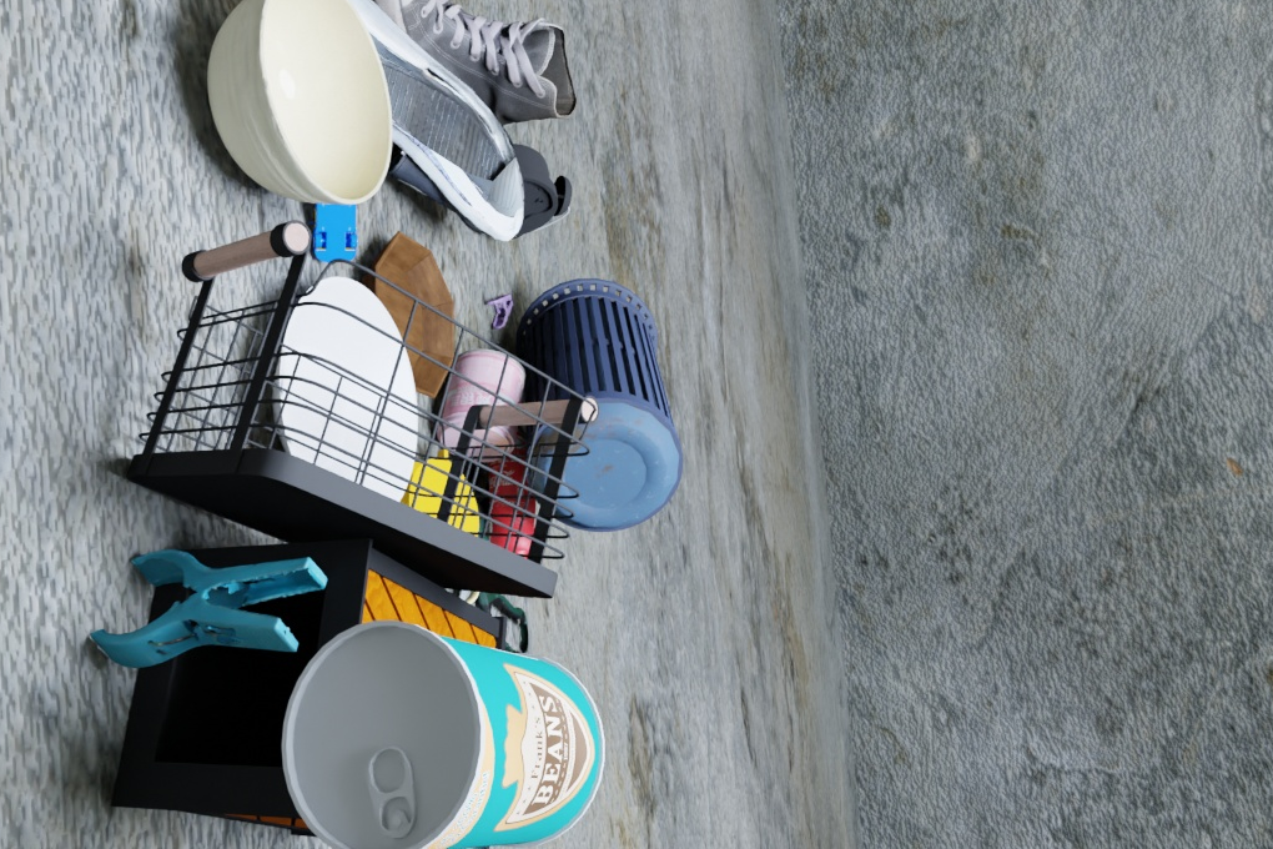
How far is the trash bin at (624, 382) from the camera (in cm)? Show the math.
Edge pixels: (571, 280), (633, 526)
True size ≈ 22.7 cm
Apparent size = √((633 - 571)² + (526 - 280)²) = 254 px
Focal length ≈ 1150 px
Distance = focal length · true size / apparent size = 1150 · 22.7 / 254 = 102.8 cm
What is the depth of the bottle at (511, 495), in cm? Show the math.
Edge pixels: (515, 447), (512, 553)
True size ≈ 9.4 cm
Apparent size = √((515 - 512)² + (553 - 447)²) = 106 px
Distance = focal length · true size / apparent size = 1150 · 9.4 / 106 = 102.0 cm
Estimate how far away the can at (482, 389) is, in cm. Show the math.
Edge pixels: (490, 349), (471, 458)
True size ≈ 9.4 cm
Apparent size = √((490 - 471)² + (458 - 349)²) = 111 px
Distance = focal length · true size / apparent size = 1150 · 9.4 / 111 = 97.4 cm
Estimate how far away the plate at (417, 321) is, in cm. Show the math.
Edge pixels: (387, 243), (447, 373)
True size ≈ 11.5 cm
Apparent size = √((447 - 387)² + (373 - 243)²) = 143 px
Distance = focal length · true size / apparent size = 1150 · 11.5 / 143 = 92.5 cm
